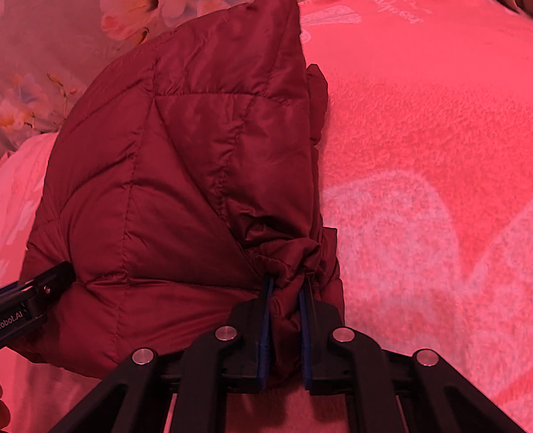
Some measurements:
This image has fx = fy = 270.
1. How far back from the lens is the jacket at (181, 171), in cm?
11.5 cm
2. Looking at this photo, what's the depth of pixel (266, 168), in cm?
11.0 cm
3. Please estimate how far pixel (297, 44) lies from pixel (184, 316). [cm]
14.2 cm
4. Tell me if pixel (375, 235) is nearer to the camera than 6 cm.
no
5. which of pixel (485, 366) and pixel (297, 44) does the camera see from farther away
pixel (297, 44)
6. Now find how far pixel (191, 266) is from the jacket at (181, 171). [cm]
4.1 cm
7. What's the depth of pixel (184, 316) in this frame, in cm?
10.4 cm
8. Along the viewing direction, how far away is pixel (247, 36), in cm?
12.3 cm
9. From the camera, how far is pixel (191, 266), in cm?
11.0 cm
